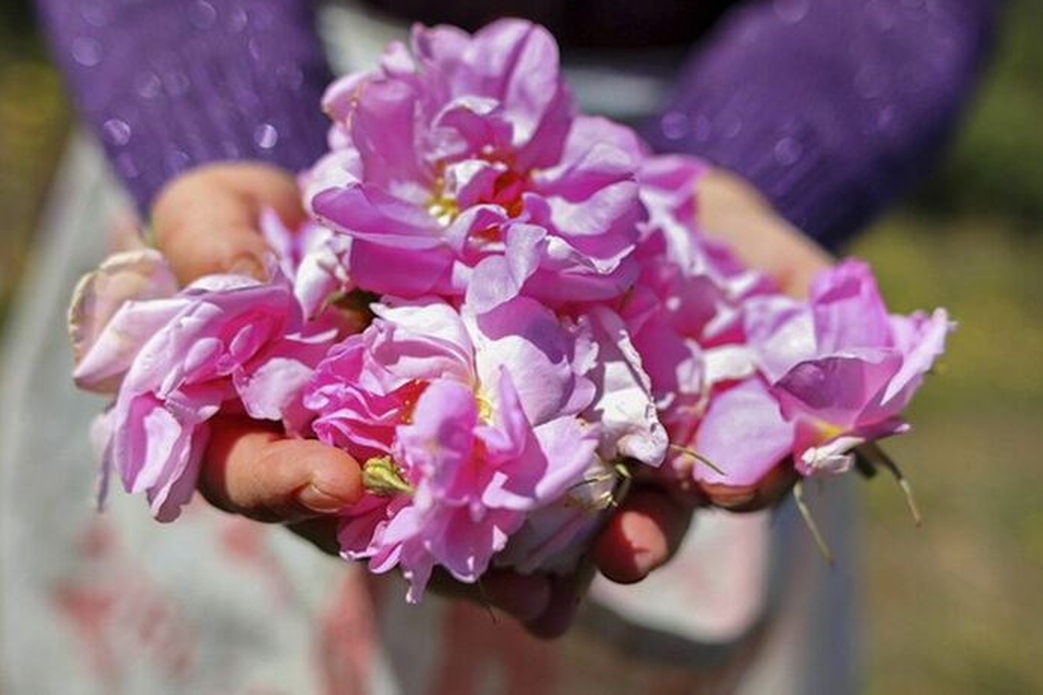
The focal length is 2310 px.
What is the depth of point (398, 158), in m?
0.529
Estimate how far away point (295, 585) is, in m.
0.721
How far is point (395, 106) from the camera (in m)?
0.527
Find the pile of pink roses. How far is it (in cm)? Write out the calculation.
Pixel: (495, 323)
Edge pixels: (71, 317), (943, 335)
Size in the image = √((943 − 71)² + (335 − 317)²) = 872 px
Actual size ≈ 19.3 cm
Depth = focal length × actual size / size in the image = 2310 × 19.3 / 872 = 51.1 cm
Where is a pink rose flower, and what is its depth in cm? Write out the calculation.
Pixel: (473, 430)
Edge pixels: (327, 442), (648, 394)
Size in the image = √((648 − 327)² + (442 − 394)²) = 325 px
Actual size ≈ 6.8 cm
Depth = focal length × actual size / size in the image = 2310 × 6.8 / 325 = 48.3 cm
